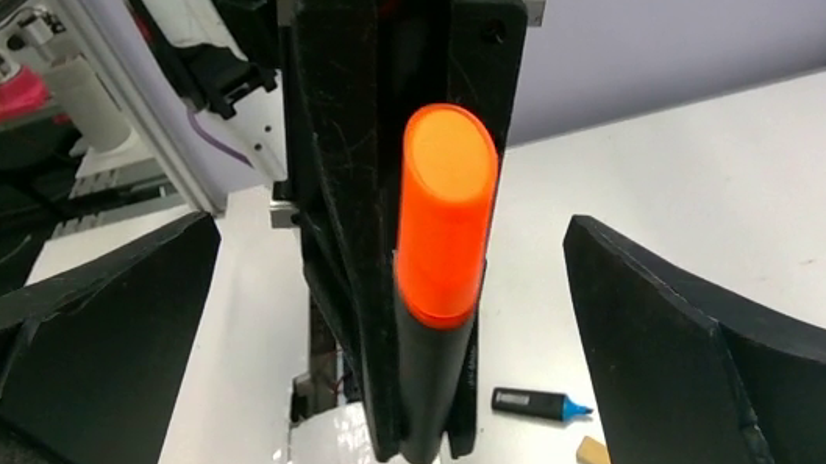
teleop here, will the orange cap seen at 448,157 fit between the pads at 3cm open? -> Yes
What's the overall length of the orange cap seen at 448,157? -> 4.2cm
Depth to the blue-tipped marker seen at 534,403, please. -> 61.1cm
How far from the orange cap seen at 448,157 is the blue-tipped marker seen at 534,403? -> 58.0cm
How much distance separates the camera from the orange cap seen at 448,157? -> 10.3cm
